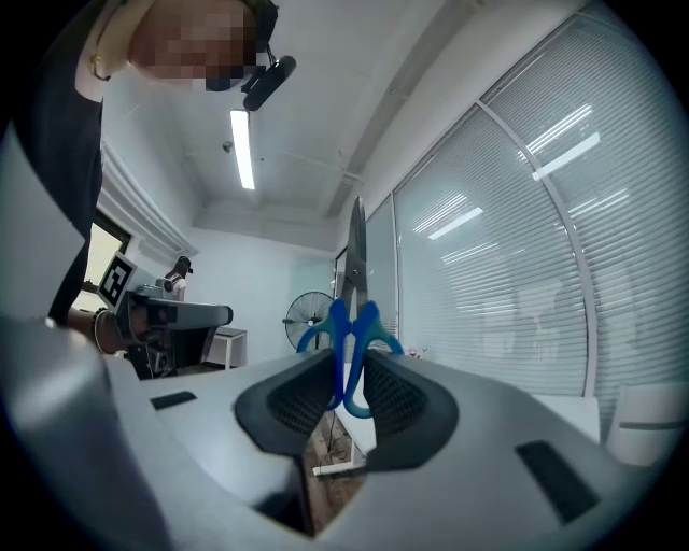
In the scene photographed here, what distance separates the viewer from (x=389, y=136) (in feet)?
5.480

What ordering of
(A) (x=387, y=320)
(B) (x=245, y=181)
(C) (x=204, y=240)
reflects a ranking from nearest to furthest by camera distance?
(A) (x=387, y=320) < (B) (x=245, y=181) < (C) (x=204, y=240)

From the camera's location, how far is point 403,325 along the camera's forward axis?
3.648 feet

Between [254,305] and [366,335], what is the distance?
9.665ft

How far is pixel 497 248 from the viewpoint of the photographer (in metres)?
0.559

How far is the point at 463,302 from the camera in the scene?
0.698 m

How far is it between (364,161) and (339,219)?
1.317 metres

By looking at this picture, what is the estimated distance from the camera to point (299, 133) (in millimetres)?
1803

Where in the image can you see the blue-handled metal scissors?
(351, 345)

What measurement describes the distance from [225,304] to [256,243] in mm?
1221

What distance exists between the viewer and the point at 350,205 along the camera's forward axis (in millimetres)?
2793

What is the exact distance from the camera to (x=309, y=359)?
86 millimetres

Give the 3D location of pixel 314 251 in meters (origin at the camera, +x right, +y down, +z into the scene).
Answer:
(-0.662, -0.347, 3.157)

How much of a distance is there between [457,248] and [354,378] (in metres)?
0.919

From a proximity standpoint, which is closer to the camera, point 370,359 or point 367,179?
point 370,359

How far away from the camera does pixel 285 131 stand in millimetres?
1744

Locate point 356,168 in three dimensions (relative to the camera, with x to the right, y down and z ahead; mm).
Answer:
(142, -1665, 2432)

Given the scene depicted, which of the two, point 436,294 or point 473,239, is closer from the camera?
point 473,239
